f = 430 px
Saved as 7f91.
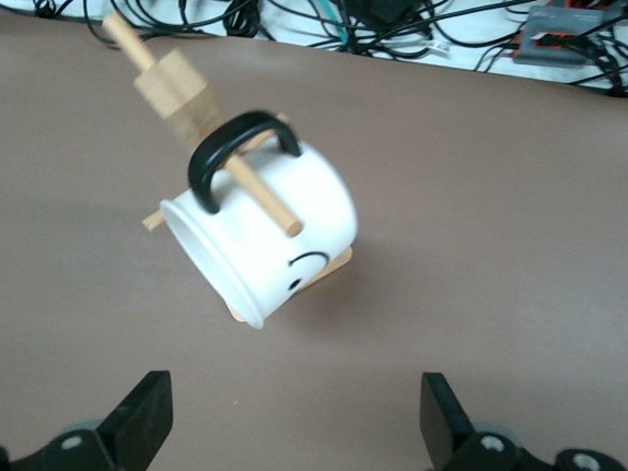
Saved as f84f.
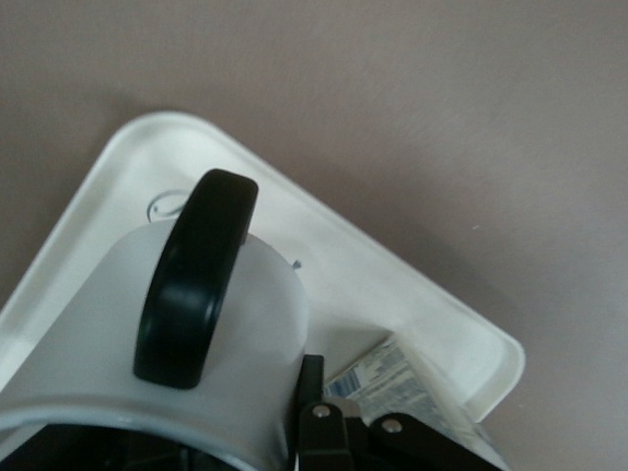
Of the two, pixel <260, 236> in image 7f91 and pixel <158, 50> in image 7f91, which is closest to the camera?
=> pixel <260, 236> in image 7f91
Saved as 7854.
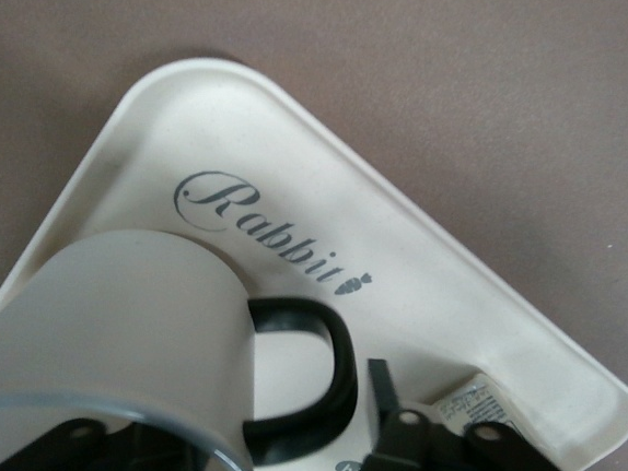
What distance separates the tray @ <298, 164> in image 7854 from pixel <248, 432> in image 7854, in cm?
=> 8.9 centimeters
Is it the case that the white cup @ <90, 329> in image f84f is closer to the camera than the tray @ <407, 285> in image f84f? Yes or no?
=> yes
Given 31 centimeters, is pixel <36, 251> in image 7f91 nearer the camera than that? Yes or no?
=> no
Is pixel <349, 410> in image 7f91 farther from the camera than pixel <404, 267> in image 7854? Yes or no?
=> yes
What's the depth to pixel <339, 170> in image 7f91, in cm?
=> 54.2 centimeters
